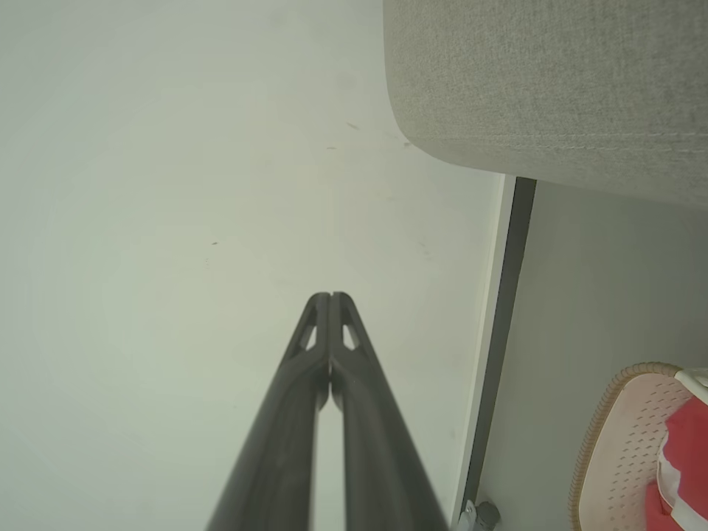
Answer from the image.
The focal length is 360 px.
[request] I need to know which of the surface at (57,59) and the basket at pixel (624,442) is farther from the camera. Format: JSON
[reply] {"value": "surface at (57,59)"}
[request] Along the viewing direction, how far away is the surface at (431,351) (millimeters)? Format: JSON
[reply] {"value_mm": 769}
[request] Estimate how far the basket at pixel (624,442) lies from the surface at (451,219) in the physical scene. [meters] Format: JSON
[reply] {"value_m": 0.416}
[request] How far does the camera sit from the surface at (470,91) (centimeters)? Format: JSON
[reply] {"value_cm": 25.3}
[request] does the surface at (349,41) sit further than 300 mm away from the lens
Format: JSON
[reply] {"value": true}
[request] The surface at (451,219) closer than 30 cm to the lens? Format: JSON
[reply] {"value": false}
